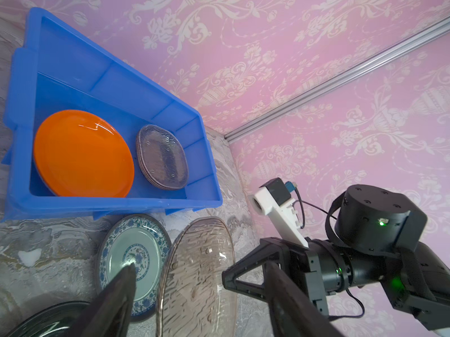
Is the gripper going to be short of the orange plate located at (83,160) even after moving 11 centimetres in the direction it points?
Yes.

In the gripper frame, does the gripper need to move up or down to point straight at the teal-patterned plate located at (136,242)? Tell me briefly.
It's down in the gripper's frame.

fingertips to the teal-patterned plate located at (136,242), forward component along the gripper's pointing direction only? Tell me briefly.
It's 18 centimetres.

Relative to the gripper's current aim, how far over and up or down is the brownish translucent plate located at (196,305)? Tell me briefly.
Adjust 1 centimetre to the left and 15 centimetres down.

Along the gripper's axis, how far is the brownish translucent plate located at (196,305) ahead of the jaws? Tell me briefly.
Something like 6 centimetres.

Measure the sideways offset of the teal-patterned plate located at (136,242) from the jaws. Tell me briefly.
Close to 11 centimetres to the left.

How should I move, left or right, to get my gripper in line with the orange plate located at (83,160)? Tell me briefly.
I'm going with left.

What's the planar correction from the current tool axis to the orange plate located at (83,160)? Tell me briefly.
Move 18 centimetres to the left and 4 centimetres down.

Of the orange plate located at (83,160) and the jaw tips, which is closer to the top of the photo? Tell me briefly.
The orange plate located at (83,160) is closer to the top edge than the jaw tips.

